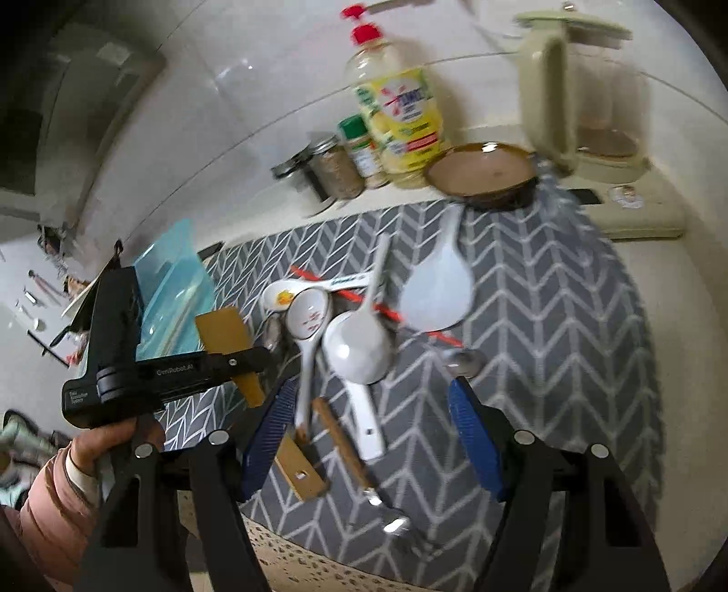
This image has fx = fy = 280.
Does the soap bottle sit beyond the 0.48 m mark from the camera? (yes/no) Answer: no
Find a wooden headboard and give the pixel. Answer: not visible
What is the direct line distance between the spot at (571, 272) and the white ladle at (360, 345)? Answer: about 0.187 m
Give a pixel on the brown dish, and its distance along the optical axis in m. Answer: (482, 173), 0.298 m
